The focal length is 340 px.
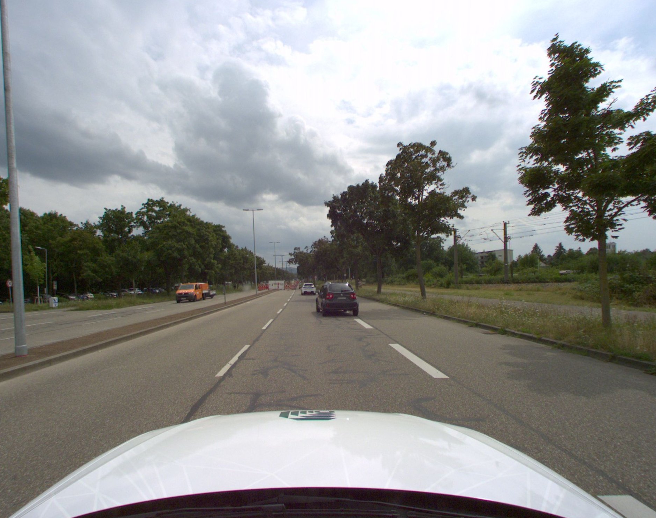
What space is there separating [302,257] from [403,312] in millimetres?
60319

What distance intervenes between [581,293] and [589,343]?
21.7 m

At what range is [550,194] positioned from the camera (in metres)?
9.74

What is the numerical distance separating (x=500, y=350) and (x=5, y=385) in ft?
29.8

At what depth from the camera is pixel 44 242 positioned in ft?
155

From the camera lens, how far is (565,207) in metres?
8.96

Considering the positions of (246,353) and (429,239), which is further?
(429,239)

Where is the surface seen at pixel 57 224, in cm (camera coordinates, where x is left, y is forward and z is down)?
(4172, 4941, -525)

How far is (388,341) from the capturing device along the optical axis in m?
8.62

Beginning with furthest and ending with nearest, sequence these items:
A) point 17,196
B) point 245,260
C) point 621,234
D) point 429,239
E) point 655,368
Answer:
point 245,260 > point 429,239 > point 621,234 > point 17,196 > point 655,368

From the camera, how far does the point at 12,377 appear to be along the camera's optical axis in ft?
16.6

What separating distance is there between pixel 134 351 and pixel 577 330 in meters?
10.4

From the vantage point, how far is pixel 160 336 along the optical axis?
370 inches

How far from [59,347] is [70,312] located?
24027 millimetres

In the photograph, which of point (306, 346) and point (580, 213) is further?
point (580, 213)

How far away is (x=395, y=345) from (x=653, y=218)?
21.0 ft

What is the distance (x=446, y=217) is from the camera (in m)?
19.6

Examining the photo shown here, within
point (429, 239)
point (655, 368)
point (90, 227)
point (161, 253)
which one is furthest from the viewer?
point (90, 227)

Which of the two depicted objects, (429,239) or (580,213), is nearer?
(580,213)

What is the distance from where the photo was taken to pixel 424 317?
14.3 metres

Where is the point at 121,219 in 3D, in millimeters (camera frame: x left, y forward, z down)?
(30490, 47886, -5734)

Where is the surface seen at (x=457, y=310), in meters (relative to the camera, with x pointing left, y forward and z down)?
(-5.17, 13.96, 2.09)

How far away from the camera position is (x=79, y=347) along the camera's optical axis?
719 cm
